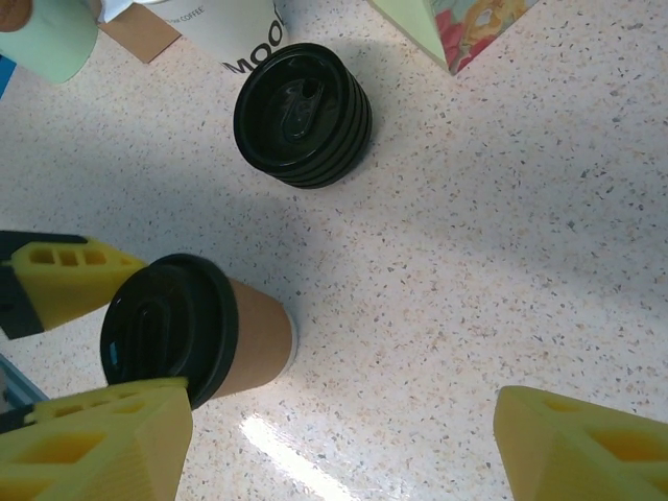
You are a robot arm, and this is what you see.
Q1. is the coffee at pixel 256,338 closer than 20 inches to the camera
A1. Yep.

Q2. Now determine: the surface at 447,368 or the surface at 108,456, which is farther from the camera?
A2. Probably the surface at 447,368.

Q3. For my depth test, please say which of the surface at 424,119 and the speckled table at pixel 501,262 is the farther object.
A3. The more distant is the surface at 424,119.

Q4. Is the gap between the camera and the surface at 542,468 smaller than 6 inches?
A4. Yep.

Q5. Guess how far the surface at 44,16 is from the lens.
A5. It's about 17.3 inches away.

Q6. Estimate the distance from the camera to the surface at 514,171.
A6. 10.0 inches or so.

